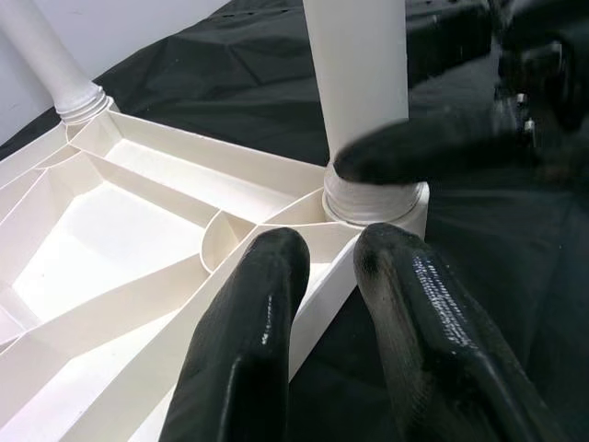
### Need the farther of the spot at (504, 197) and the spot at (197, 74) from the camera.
the spot at (197, 74)

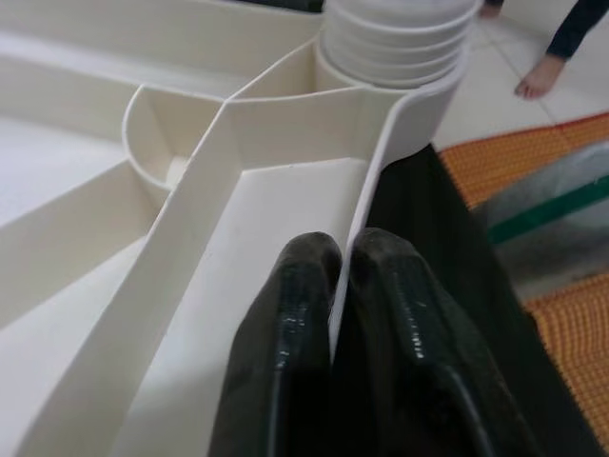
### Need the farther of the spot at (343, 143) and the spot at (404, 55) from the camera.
the spot at (343, 143)

